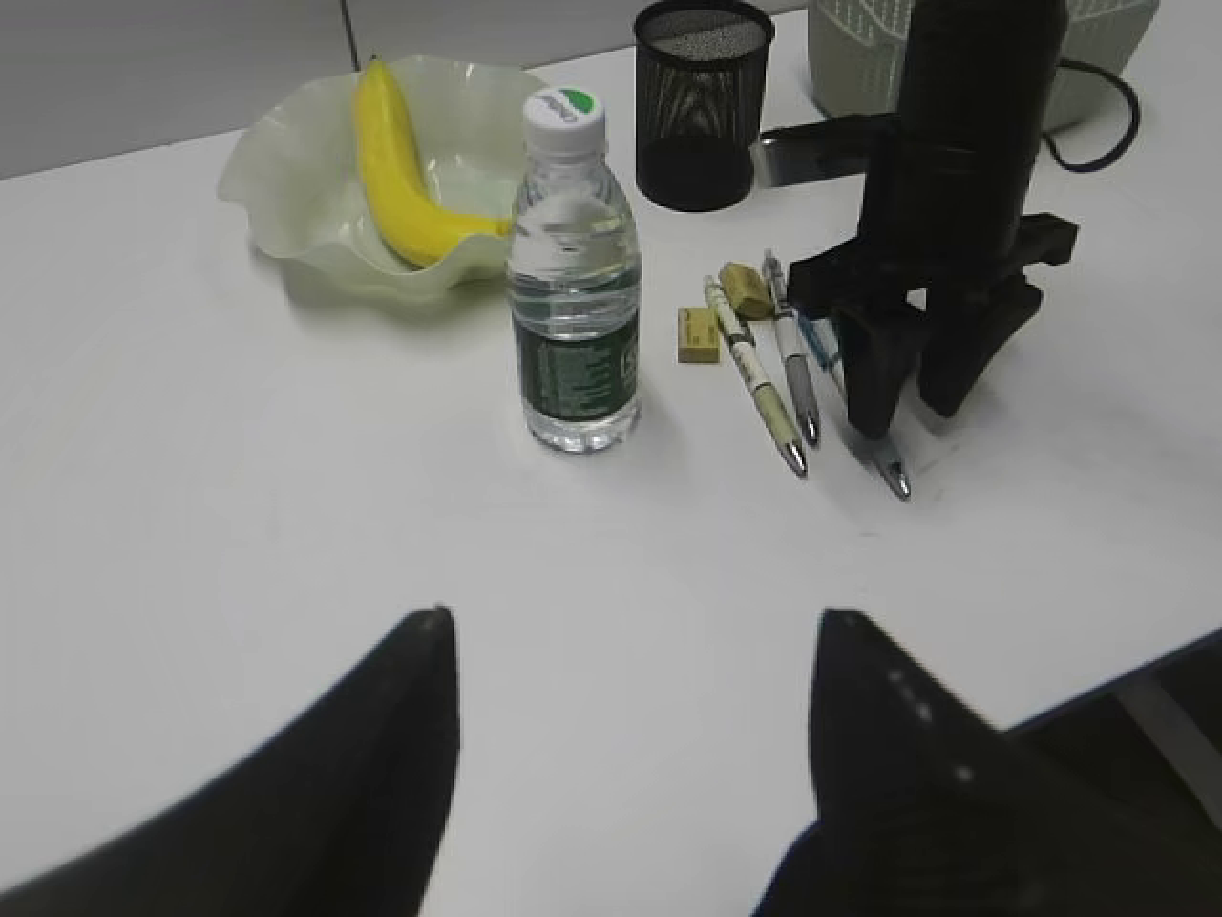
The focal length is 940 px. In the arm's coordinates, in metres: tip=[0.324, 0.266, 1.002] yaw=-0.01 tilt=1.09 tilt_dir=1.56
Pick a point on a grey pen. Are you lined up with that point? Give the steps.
Grey pen: pixel (808, 390)
Where the gripper would land if it went straight down: below the picture
Offset right in the picture: about 0.095 m
Offset up in the picture: about 0.273 m
Picture right, in the arm's axes = (cos(yaw), sin(yaw)) = (cos(-0.01), sin(-0.01)) = (1.000, -0.010)
Picture up, in the arm's axes = (-sin(yaw), cos(yaw)) = (0.010, 1.000)
Move = offset right * picture right + offset up * picture up = 0.095 * (1.000, -0.010) + 0.273 * (0.010, 1.000) = (0.098, 0.272) m
Target = tip + move = (0.324, 0.266) + (0.098, 0.272) = (0.422, 0.538) m
Distance to move = sqrt(0.098^2 + 0.272^2) = 0.289 m
Lined up (within 0.02 m)? 0.289 >= 0.02, so no
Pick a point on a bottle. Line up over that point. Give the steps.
Bottle: pixel (575, 256)
Where the gripper would land if it went straight down: below the picture
Offset right in the picture: about -0.018 m
Offset up in the picture: about 0.242 m
Picture right, in the arm's axes = (cos(yaw), sin(yaw)) = (cos(-0.01), sin(-0.01)) = (1.000, -0.010)
Picture up, in the arm's axes = (-sin(yaw), cos(yaw)) = (0.010, 1.000)
Move = offset right * picture right + offset up * picture up = -0.018 * (1.000, -0.010) + 0.242 * (0.010, 1.000) = (-0.016, 0.242) m
Target = tip + move = (0.324, 0.266) + (-0.016, 0.242) = (0.308, 0.508) m
Distance to move = sqrt((-0.016)^2 + 0.242^2) = 0.243 m
Already lined up (within 0.02 m)? 0.243 >= 0.02, so no
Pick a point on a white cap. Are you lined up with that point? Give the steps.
White cap: pixel (562, 115)
Where the gripper would land if it went straight down: below the picture
Offset right in the picture: about -0.023 m
Offset up in the picture: about 0.259 m
Picture right, in the arm's axes = (cos(yaw), sin(yaw)) = (cos(-0.01), sin(-0.01)) = (1.000, -0.010)
Picture up, in the arm's axes = (-sin(yaw), cos(yaw)) = (0.010, 1.000)
Move = offset right * picture right + offset up * picture up = -0.023 * (1.000, -0.010) + 0.259 * (0.010, 1.000) = (-0.020, 0.259) m
Target = tip + move = (0.324, 0.266) + (-0.020, 0.259) = (0.304, 0.525) m
Distance to move = sqrt((-0.020)^2 + 0.259^2) = 0.260 m
Lined up (within 0.02 m)? 0.260 >= 0.02, so no
